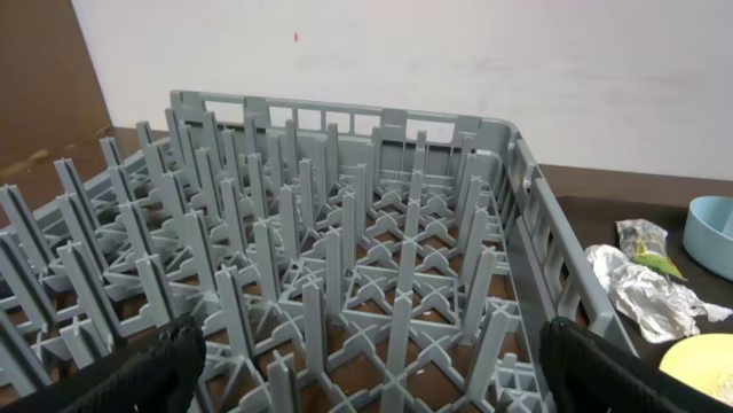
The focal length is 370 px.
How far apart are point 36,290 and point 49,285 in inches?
1.79

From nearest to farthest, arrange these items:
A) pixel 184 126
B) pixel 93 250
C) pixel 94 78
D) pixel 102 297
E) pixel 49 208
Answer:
pixel 102 297 → pixel 93 250 → pixel 49 208 → pixel 184 126 → pixel 94 78

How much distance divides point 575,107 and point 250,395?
0.566m

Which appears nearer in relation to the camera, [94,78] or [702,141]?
[702,141]

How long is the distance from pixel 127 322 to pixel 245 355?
0.102 m

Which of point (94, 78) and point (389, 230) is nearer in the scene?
point (389, 230)

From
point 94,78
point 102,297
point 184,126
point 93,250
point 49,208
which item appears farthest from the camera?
point 94,78

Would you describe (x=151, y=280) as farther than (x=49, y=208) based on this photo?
No

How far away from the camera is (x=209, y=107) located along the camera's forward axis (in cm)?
53.9

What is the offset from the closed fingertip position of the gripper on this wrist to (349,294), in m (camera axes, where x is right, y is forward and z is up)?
(-0.016, 0.221, -0.040)

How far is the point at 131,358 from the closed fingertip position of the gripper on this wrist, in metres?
0.051

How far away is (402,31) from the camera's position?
0.530 m

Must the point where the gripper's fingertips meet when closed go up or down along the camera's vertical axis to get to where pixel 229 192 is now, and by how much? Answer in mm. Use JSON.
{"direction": "up", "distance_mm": 46}

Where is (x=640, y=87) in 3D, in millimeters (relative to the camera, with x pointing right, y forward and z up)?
(388, 527, 170)

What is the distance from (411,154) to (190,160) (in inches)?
11.18

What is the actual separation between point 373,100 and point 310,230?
0.928ft

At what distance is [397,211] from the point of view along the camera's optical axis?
45.1 centimetres

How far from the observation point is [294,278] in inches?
12.93

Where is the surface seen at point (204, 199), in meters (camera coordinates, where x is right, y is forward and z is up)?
(-0.192, 0.433, 0.009)

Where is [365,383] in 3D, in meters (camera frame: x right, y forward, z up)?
(-0.002, 0.254, -0.121)

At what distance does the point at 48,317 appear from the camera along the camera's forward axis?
0.279 metres

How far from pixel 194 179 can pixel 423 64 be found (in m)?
0.356

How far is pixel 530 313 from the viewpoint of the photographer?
287 mm

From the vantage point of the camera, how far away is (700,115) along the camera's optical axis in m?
0.535

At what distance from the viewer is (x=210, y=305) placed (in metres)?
0.302

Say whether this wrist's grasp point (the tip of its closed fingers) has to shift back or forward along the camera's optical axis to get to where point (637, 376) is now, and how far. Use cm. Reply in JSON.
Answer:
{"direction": "back", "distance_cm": 3.3}

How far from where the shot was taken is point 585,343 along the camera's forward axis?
7.5 centimetres
